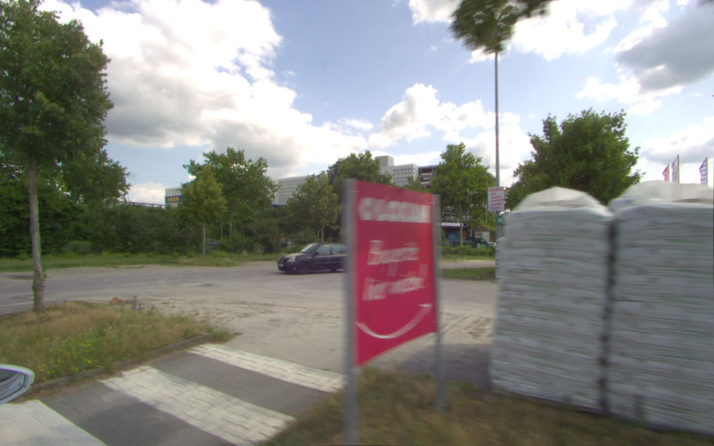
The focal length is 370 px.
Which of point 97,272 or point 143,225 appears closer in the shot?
point 97,272

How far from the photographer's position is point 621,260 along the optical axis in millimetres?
2765

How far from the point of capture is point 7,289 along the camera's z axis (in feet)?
32.2

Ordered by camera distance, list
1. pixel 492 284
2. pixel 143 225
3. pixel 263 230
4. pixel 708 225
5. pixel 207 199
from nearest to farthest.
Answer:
pixel 708 225, pixel 492 284, pixel 207 199, pixel 143 225, pixel 263 230

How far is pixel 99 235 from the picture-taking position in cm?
2671

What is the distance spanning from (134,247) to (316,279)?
20099 mm

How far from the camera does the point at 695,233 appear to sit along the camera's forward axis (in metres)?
2.45

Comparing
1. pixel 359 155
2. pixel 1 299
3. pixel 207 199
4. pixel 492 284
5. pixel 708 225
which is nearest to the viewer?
pixel 708 225

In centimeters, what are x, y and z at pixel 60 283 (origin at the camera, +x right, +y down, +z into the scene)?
(-934, 162, 1148)

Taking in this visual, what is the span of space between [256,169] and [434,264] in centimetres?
3905

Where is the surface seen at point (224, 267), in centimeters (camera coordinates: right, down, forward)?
(-707, 192, 1946)

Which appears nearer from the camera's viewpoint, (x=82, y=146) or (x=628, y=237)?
(x=628, y=237)

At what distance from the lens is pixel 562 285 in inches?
114

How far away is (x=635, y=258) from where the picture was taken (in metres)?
2.63

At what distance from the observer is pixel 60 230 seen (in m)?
26.2

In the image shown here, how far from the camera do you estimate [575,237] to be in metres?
2.89

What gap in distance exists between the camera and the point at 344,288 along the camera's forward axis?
38.1ft

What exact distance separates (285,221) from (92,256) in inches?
1934

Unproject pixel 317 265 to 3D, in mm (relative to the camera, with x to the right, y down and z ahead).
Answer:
(-1837, 1547, 16527)

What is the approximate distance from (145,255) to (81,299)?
16523mm

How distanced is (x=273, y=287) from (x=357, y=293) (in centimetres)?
280

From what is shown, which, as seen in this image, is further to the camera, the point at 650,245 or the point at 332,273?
the point at 332,273

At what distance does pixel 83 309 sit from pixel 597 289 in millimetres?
7652
